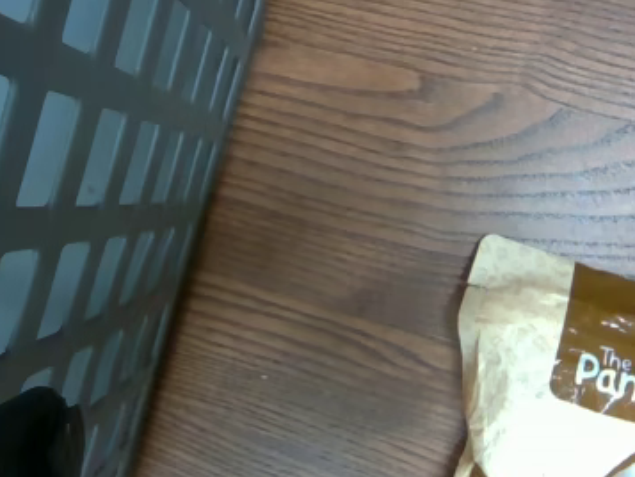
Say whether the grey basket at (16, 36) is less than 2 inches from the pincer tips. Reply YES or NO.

NO.

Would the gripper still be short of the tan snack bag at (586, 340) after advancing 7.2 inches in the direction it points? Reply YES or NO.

NO.

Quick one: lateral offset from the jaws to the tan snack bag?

3.9 inches to the right.

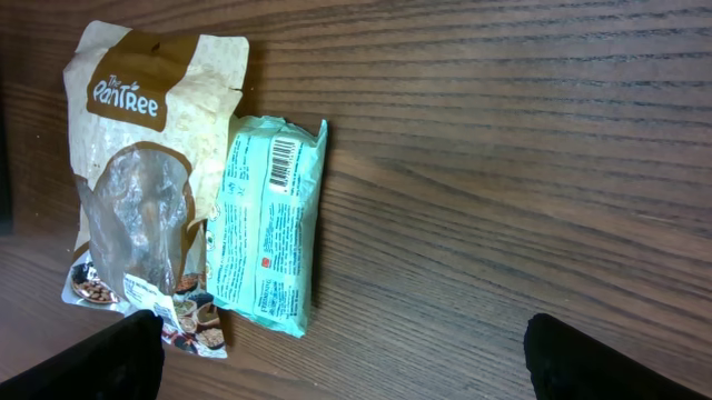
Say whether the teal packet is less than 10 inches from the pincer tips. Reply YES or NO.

YES.

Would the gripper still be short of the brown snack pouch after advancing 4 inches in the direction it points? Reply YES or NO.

YES.

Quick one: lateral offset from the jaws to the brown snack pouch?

4.6 inches to the left.

